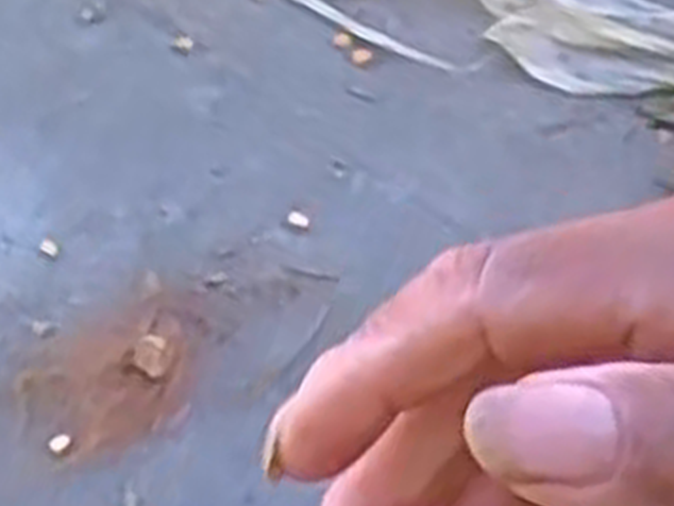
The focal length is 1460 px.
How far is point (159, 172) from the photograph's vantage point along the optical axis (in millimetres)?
898

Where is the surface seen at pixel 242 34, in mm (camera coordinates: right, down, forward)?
(-62, -142, 955)

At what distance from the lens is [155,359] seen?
80.2 centimetres

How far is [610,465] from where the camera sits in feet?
0.666

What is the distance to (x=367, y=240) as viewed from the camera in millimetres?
859

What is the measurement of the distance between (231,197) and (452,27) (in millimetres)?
189

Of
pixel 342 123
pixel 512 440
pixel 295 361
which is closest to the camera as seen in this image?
pixel 512 440

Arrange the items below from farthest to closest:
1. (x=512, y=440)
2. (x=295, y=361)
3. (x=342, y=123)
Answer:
1. (x=342, y=123)
2. (x=295, y=361)
3. (x=512, y=440)

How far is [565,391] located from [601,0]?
2.568 feet

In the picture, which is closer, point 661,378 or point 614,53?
point 661,378

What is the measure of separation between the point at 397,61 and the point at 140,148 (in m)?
0.174

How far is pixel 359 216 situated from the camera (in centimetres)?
87.4

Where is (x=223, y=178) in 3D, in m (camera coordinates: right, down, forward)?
(-0.069, -0.045, 0.893)

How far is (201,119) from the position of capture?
3.022 feet

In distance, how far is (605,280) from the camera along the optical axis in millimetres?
222

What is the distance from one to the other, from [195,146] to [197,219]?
0.185ft

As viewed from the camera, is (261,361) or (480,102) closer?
(261,361)

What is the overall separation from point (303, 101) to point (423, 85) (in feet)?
0.258

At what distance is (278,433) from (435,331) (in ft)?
0.104

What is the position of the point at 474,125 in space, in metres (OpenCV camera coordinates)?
(0.087, -0.080, 0.922)

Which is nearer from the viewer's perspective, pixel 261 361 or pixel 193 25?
pixel 261 361

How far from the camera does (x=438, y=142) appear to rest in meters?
0.912

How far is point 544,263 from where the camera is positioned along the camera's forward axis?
22.5 centimetres
